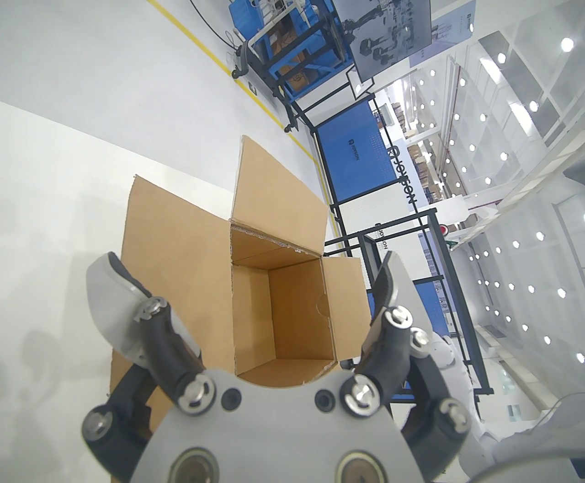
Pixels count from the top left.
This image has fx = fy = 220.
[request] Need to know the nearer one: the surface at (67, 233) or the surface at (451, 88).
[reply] the surface at (67, 233)
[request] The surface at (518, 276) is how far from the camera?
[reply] 3.79 meters
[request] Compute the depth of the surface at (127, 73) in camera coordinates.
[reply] 1.07 meters
